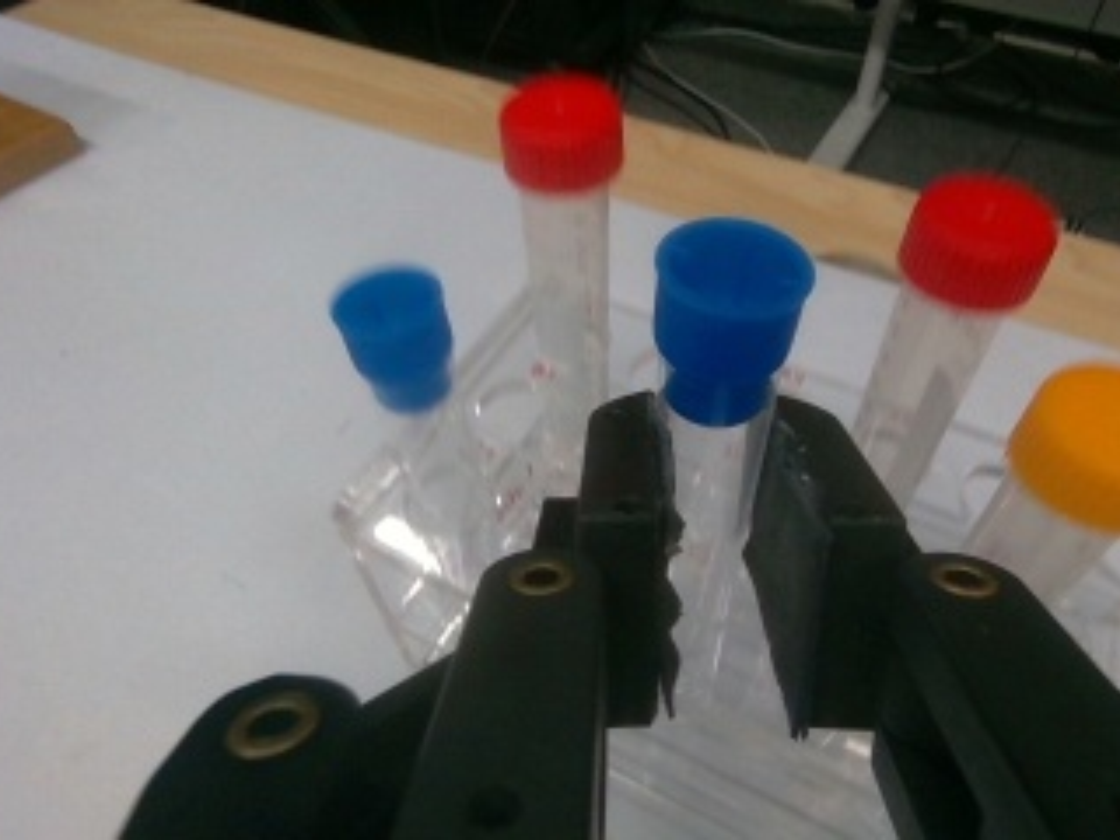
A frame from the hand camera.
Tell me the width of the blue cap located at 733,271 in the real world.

The width of the blue cap located at 733,271 is 1.2 cm.

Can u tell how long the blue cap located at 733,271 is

Judging from the image, the blue cap located at 733,271 is about 2.0 cm long.

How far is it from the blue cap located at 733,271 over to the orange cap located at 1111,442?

The distance of the blue cap located at 733,271 from the orange cap located at 1111,442 is about 5.7 cm.

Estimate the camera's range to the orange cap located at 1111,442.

The orange cap located at 1111,442 has a depth from the camera of 9.0 cm.

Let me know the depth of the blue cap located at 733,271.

The blue cap located at 733,271 lies at roughly 6.4 cm from the camera.

